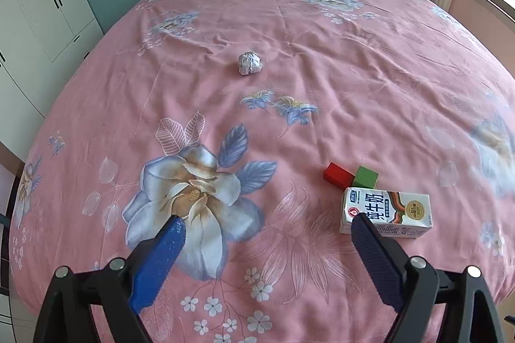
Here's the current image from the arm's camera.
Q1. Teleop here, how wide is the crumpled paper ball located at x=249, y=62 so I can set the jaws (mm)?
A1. Approximately 50 millimeters

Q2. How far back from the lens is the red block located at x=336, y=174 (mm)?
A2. Approximately 289 millimeters

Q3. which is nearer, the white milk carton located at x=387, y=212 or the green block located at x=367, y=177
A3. The white milk carton

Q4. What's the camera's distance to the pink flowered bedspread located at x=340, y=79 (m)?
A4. Approximately 0.406 meters

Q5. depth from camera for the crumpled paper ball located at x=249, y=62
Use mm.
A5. Approximately 413 millimeters

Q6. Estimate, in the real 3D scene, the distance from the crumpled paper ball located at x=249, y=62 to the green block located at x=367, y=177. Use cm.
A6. Approximately 30.6 centimeters

